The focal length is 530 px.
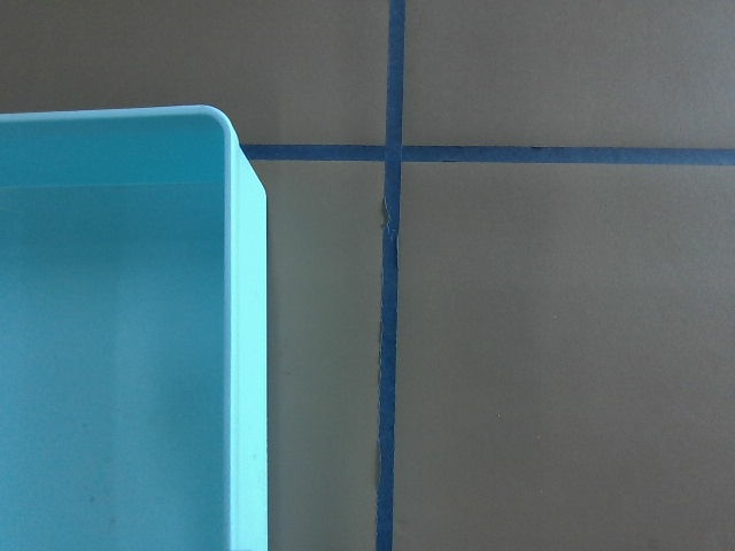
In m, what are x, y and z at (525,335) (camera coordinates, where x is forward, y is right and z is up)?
(0.327, 0.096, -0.038)

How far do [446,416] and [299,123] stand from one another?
0.676 feet

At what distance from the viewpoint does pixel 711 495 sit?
31.8 cm

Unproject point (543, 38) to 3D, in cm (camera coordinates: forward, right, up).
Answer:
(33.5, 11.0, 14.9)

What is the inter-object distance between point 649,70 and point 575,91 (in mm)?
48

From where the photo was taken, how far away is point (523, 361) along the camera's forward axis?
0.326m

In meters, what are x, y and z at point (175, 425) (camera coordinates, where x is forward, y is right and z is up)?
(0.330, -0.120, -0.094)

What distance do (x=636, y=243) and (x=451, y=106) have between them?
143 millimetres

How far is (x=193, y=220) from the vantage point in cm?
33.6

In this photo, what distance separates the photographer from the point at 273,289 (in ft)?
1.097

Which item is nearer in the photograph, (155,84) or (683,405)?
(683,405)

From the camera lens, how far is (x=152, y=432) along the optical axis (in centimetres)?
33.0

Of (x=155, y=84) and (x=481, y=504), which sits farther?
(x=155, y=84)

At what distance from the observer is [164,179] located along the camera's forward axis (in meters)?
0.330

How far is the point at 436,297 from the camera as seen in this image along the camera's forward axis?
330mm

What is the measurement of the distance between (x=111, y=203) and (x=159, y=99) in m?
0.074

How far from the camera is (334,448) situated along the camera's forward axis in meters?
0.328

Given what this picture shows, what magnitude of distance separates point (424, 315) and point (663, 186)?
0.168 meters

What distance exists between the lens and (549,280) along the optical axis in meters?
0.328

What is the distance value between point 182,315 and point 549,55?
28.3cm
